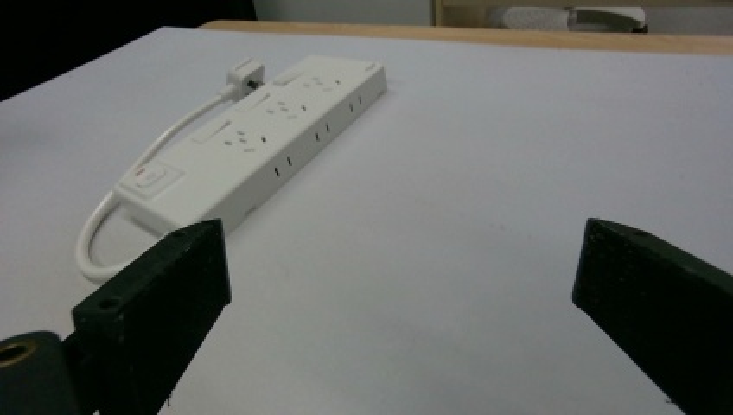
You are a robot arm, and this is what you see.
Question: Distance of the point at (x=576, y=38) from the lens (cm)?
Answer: 40.3 centimeters, roughly.

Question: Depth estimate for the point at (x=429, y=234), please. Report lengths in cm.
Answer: Looks like 20.6 centimeters.

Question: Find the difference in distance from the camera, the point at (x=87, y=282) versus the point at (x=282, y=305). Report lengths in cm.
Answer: Looks like 3.0 centimeters.

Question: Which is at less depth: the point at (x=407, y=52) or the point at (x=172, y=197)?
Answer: That's the point at (x=172, y=197).

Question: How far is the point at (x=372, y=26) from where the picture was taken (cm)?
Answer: 52.7 centimeters from the camera.

